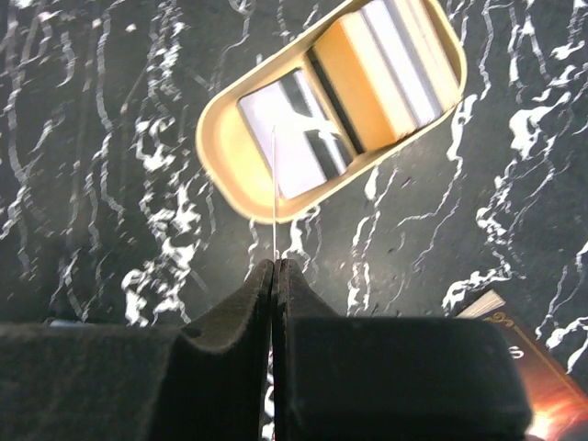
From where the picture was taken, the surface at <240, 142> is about 28.8 cm away.
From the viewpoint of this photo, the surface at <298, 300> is 9.5 cm away.
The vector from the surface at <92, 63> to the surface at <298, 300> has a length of 28.8 cm.
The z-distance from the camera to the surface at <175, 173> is 30.2 cm.
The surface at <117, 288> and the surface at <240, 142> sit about 17.4 cm from each other.
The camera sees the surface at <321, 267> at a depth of 31.8 cm.
